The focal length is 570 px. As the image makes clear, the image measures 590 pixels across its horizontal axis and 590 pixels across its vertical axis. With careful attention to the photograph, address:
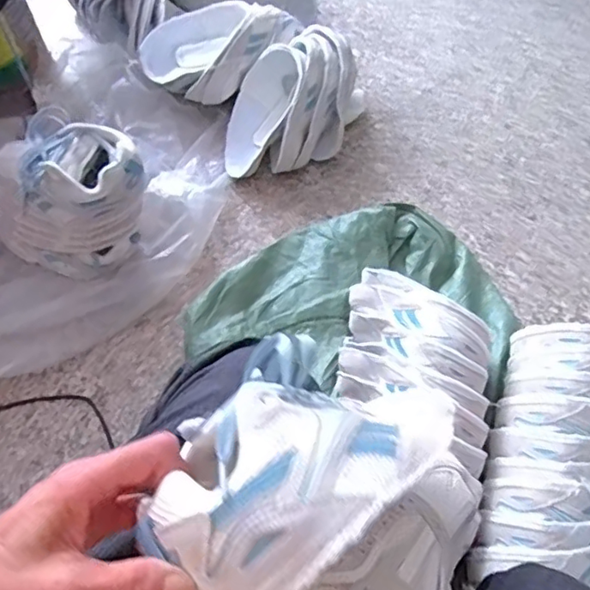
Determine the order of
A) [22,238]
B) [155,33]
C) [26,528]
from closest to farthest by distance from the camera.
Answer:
[26,528] < [22,238] < [155,33]

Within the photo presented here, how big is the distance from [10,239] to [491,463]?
79.4cm

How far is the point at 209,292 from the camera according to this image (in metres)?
0.885

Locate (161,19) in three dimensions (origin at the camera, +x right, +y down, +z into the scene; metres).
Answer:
(-0.266, -0.549, 1.140)

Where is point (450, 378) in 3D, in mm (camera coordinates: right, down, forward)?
(198, 106, 727)

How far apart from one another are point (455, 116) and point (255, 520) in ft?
3.407

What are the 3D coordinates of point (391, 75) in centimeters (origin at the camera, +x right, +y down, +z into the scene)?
(20.0, -45.6, 118.8)

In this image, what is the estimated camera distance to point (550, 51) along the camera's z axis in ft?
4.012

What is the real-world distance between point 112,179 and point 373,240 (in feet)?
1.395

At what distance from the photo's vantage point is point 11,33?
98.6cm

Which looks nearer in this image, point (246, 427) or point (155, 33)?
point (246, 427)

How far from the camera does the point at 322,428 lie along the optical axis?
30.5 centimetres

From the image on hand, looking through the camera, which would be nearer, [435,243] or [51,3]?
[435,243]

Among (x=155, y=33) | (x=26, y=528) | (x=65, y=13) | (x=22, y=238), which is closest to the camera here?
(x=26, y=528)

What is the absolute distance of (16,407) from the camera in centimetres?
82.6

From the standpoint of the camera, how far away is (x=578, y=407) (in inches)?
27.63

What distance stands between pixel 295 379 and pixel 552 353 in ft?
1.803

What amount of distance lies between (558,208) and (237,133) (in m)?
0.601

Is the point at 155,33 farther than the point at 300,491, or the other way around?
the point at 155,33

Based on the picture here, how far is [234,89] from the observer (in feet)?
3.519

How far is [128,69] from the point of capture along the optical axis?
41.74 inches

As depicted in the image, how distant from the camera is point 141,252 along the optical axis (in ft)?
3.028

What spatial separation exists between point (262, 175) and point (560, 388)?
0.607m
